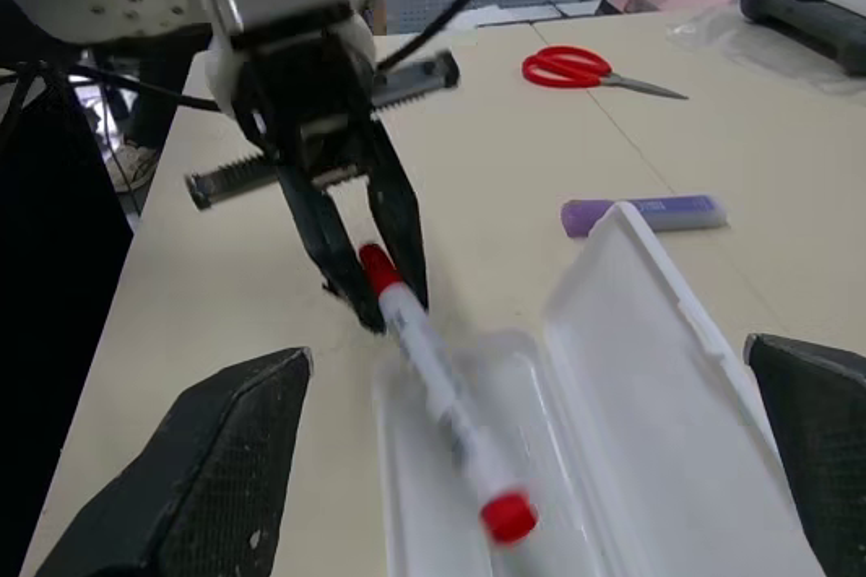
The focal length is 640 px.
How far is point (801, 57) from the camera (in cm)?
70.4
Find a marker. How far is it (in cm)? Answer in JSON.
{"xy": [507, 514], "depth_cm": 20.9}
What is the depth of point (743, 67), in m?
0.689
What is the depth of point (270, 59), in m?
0.215
